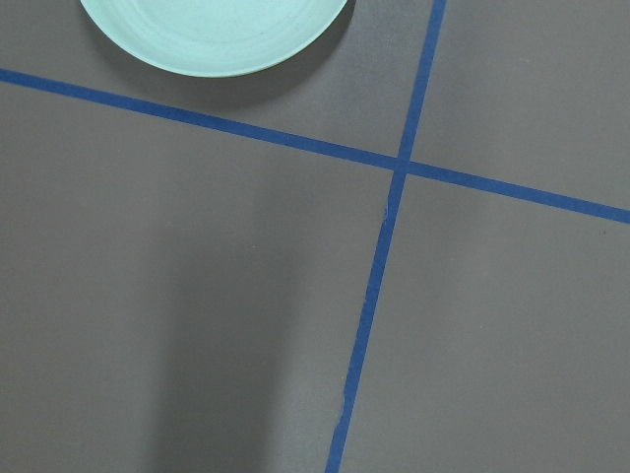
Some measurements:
1. Find the distance between the spot at pixel [470, 37] and the camera.
~0.362 m
2. please estimate depth for the spot at pixel [620, 77]
~0.359 m
3. What distance separates the spot at pixel [620, 77] from the spot at pixel [424, 355]?
~0.270 m
4. The spot at pixel [504, 119] — depth?
~0.360 m
5. For this image, determine the depth of the spot at pixel [346, 384].
~0.357 m
